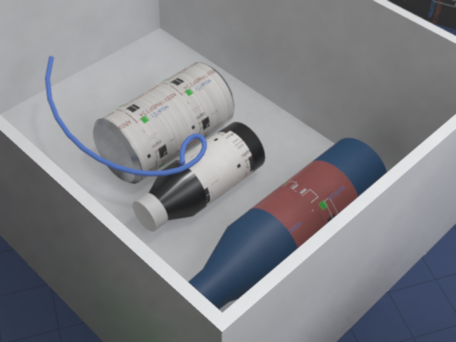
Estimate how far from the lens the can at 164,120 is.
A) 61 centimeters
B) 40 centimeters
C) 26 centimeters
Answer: A
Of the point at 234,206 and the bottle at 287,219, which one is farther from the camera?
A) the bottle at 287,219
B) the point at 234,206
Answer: B
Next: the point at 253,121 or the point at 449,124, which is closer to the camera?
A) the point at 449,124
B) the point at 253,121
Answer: A
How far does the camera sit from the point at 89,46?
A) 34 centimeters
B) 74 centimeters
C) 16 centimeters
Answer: B
